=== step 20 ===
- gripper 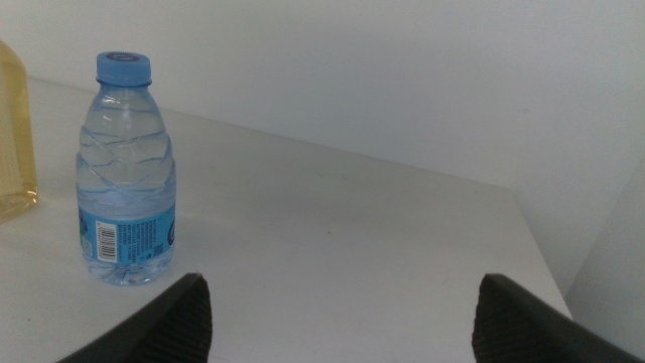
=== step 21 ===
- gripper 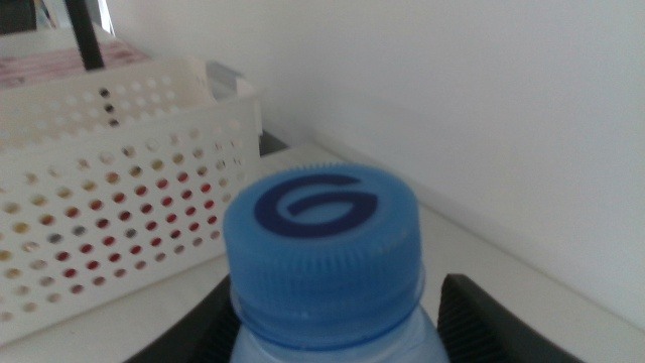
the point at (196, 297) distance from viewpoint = 36 cm.
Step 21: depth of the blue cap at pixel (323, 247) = 9 cm.
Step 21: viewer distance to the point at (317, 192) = 10 cm.
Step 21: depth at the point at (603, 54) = 27 cm.
